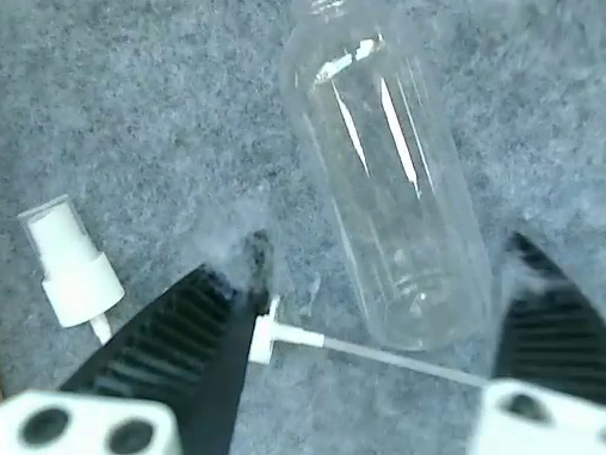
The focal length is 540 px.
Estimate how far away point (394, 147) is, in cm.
17.5
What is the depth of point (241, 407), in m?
0.208
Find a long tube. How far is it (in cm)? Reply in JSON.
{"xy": [317, 342], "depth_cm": 19.7}
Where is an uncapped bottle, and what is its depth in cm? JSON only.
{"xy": [378, 168], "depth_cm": 17.7}
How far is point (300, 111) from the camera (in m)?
0.174
